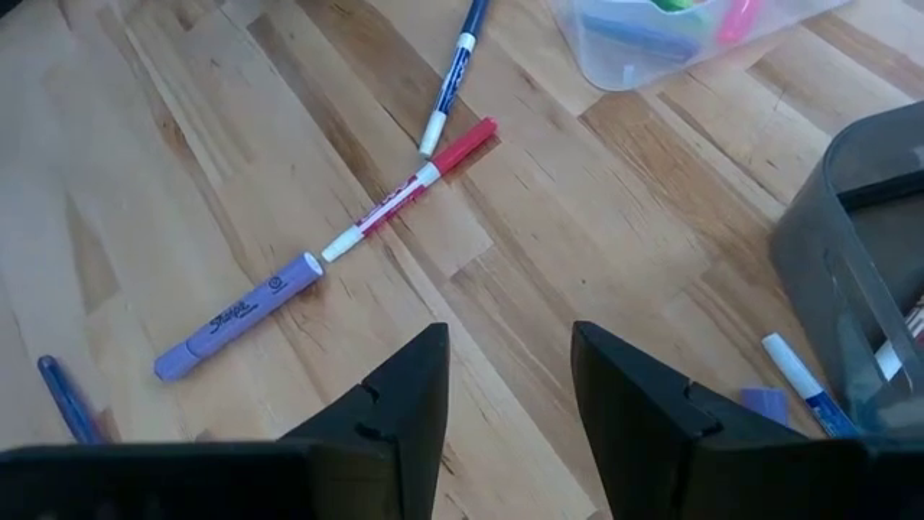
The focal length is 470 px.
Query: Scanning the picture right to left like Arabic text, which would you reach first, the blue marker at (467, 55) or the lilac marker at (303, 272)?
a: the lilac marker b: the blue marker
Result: b
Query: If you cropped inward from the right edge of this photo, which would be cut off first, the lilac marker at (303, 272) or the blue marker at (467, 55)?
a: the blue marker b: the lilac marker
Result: a
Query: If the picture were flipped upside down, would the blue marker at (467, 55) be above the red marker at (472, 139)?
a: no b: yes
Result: a
